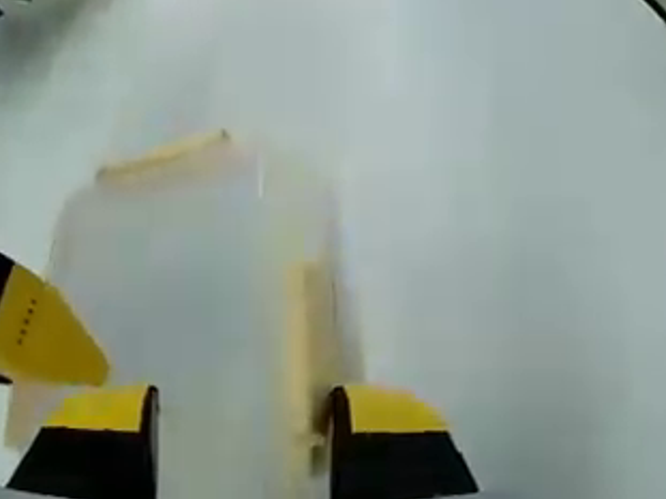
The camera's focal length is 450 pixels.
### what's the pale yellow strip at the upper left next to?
It's along the top edge of a pale, see-through-looking boxy object.

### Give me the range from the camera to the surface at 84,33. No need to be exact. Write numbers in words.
thirty-nine centimetres

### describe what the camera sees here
A blurry view of yellow and black gripper fingers over a pale boxy object with light yellow parts, on a plain whitish surface.

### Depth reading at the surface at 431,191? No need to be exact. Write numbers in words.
twenty-one centimetres

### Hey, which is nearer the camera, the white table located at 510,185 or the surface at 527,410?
the surface at 527,410

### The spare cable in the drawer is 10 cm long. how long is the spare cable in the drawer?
10 cm

